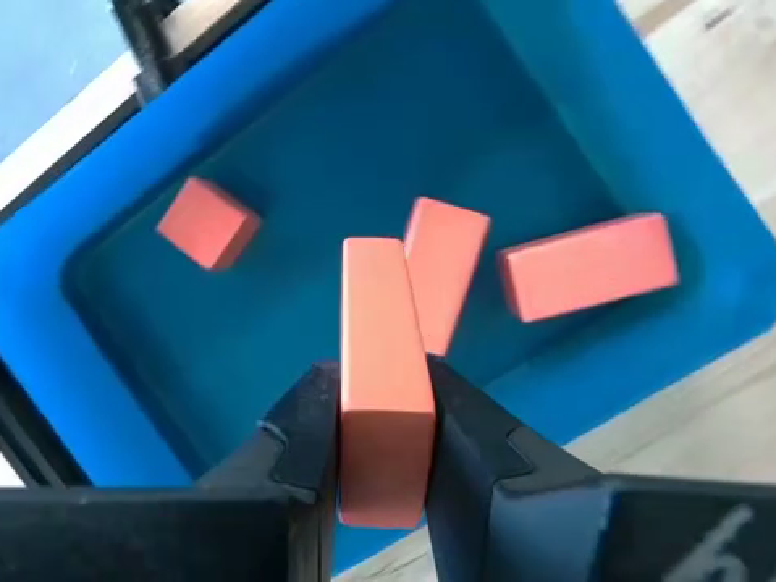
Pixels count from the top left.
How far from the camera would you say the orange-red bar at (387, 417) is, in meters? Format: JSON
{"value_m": 0.08}
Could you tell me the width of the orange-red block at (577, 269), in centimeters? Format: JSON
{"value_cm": 3}
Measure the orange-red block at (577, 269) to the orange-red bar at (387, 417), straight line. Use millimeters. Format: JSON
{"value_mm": 161}
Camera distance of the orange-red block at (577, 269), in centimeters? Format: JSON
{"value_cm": 21}
